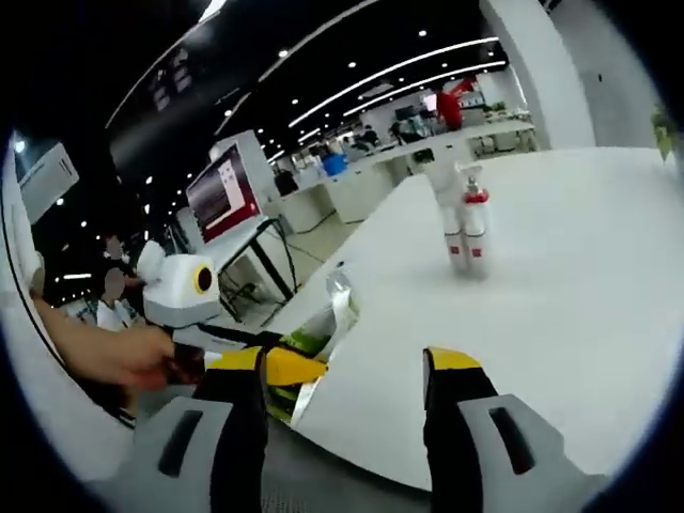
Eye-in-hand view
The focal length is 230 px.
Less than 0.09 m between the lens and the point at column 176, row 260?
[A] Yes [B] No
[B] No
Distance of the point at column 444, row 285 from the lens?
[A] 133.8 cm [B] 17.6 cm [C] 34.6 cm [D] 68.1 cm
[C] 34.6 cm
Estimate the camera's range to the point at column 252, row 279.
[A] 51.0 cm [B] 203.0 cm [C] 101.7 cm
[B] 203.0 cm
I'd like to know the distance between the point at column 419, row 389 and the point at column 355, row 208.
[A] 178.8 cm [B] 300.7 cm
[B] 300.7 cm
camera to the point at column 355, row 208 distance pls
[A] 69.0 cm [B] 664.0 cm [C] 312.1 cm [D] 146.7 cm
[C] 312.1 cm
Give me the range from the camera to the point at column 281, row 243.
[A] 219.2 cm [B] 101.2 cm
[A] 219.2 cm
